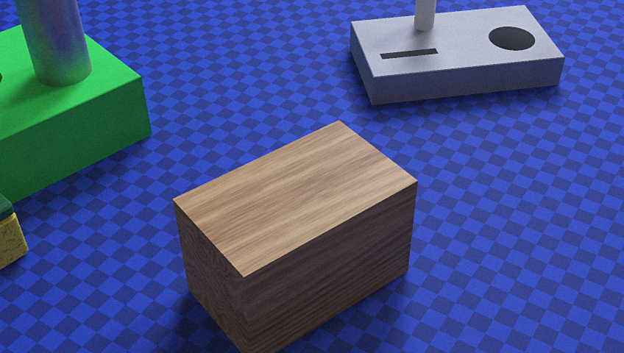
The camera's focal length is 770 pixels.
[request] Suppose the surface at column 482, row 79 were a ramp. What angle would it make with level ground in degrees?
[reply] 90°
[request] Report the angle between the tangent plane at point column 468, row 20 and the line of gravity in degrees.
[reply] 90°
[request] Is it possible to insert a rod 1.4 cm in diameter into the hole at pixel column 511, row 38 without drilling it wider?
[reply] yes
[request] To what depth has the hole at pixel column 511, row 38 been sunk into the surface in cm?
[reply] 1.5 cm
